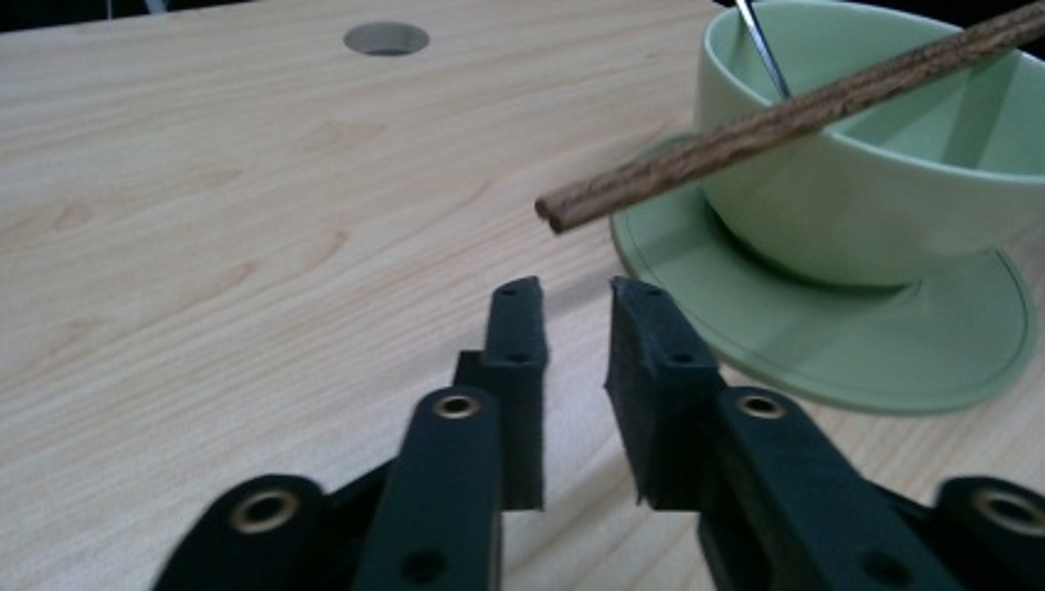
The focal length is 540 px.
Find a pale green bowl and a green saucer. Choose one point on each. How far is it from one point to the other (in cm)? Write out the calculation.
Pale green bowl: pixel (876, 203), depth ~ 14.3 cm
Green saucer: pixel (920, 348), depth ~ 17.8 cm
Difference in the image plane ~ 5.7 cm
Depth difference = 17.8 - 14.3 = 3.5 cm
Total distance = sqrt(difference in the image plane**2 + depth difference**2) = sqrt(5.7**2 + 3.5**2) = 6.7 cm
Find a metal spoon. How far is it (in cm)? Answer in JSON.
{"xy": [755, 38], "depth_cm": 19.7}
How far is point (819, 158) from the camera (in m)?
0.143
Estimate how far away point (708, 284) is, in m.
0.190
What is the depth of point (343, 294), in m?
0.181
